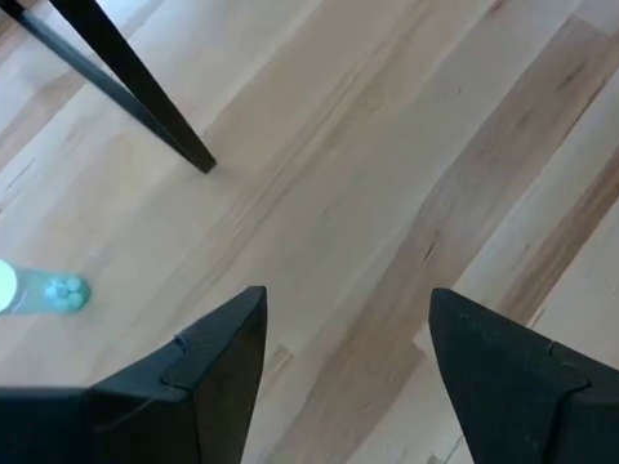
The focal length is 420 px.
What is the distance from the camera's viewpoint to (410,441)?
8.77 inches

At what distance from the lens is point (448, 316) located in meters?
0.093

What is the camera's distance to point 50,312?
0.828 feet

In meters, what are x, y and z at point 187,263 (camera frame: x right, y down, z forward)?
(-0.073, 0.019, 0.252)

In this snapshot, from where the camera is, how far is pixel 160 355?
2.70 inches

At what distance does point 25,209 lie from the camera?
0.875 feet

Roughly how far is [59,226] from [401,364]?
0.733 ft

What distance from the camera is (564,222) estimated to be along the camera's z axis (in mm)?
238

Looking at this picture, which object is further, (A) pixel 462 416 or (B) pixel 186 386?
(A) pixel 462 416

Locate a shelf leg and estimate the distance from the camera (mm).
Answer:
(148, 105), 189 mm

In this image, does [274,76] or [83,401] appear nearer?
[83,401]

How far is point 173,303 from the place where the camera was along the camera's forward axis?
24.8 cm

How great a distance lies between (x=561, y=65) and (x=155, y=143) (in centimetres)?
26.1

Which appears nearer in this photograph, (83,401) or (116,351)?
(83,401)

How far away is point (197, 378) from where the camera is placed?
0.061 meters

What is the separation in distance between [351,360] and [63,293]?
0.165 meters

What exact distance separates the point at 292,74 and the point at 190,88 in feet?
0.220

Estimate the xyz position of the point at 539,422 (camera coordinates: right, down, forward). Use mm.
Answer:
(36, 30, 64)
